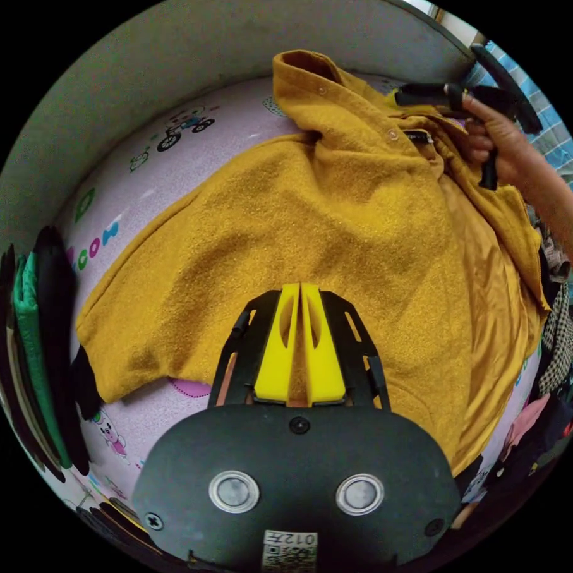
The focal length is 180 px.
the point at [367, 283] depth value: 19.4 cm
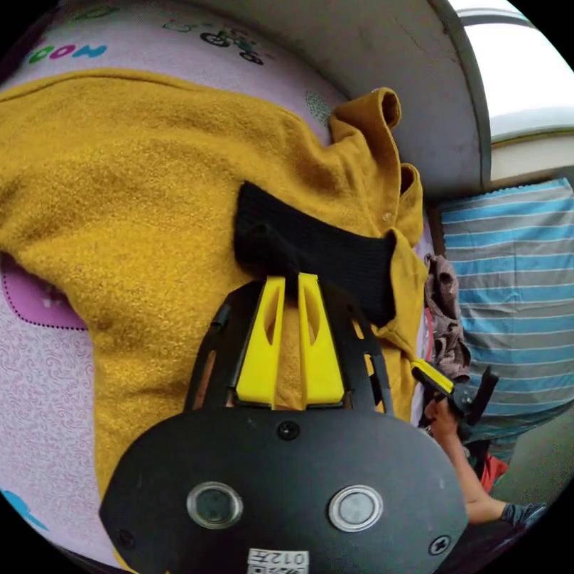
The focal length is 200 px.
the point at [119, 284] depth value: 8.4 cm
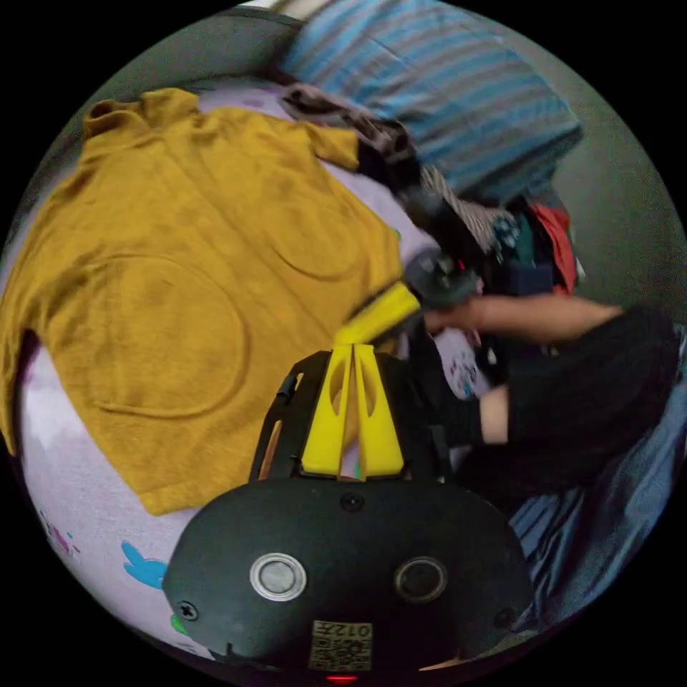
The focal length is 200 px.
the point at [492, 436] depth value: 28.9 cm
